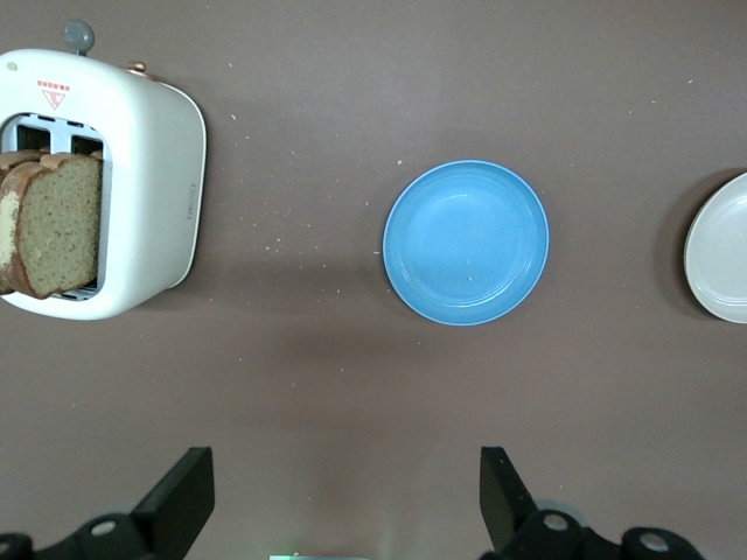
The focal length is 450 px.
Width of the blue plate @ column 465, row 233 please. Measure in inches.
I'd estimate 7.8 in.
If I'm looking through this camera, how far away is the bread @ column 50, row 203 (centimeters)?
Somewhere near 33.0 cm.
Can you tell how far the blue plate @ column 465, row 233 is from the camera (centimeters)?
Roughly 54.9 cm from the viewpoint.
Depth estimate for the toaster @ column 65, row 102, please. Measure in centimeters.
About 35.5 cm.
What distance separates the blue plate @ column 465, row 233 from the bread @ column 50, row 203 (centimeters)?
Just about 41.0 cm.
